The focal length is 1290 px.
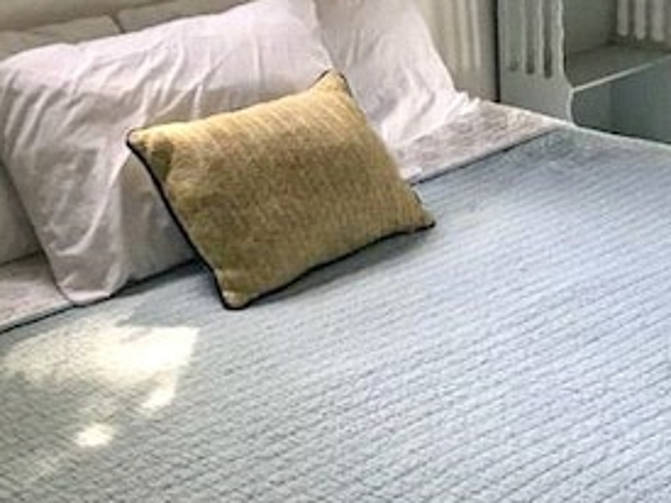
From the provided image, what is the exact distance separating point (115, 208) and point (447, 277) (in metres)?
0.50

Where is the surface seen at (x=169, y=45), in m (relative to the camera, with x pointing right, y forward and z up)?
(-0.27, 2.08, 0.33)

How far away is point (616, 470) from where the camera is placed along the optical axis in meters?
1.38

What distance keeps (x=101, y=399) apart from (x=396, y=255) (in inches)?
22.0

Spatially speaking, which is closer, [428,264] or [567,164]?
[428,264]

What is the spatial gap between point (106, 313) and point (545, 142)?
3.15 feet

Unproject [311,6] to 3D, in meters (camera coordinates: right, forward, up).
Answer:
(-0.04, 2.34, 0.45)

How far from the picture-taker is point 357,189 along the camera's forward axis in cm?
197

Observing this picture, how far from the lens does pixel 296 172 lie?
1.93m

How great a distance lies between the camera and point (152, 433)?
1.53 m

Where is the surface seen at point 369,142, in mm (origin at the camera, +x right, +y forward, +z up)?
(54, 2039, 172)

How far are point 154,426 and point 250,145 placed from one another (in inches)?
20.8

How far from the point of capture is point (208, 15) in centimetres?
222

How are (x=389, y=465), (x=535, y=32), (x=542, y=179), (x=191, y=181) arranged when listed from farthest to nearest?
1. (x=535, y=32)
2. (x=542, y=179)
3. (x=191, y=181)
4. (x=389, y=465)

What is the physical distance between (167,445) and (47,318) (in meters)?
0.42

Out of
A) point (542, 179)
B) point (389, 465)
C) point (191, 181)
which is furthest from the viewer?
point (542, 179)

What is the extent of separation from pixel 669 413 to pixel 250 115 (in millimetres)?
810

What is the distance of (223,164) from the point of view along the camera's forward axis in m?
1.89

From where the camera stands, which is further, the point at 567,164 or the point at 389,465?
the point at 567,164

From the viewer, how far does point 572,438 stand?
1450 millimetres

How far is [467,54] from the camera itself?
2.90 meters

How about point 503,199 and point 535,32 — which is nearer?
point 503,199

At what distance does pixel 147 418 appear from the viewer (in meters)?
1.56
